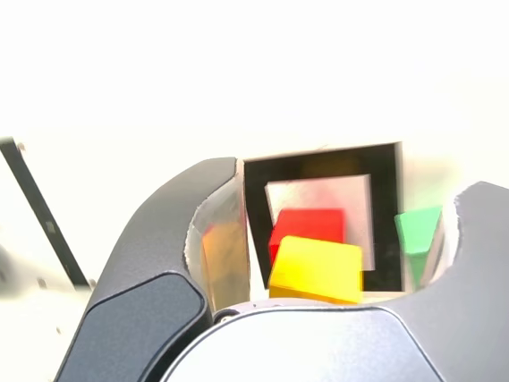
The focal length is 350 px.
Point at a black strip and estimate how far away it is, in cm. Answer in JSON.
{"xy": [6, 144], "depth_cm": 26.9}
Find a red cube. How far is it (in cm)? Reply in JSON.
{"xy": [317, 224], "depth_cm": 21.1}
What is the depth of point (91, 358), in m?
0.060
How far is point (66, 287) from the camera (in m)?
0.332
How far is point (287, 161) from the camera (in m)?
0.213
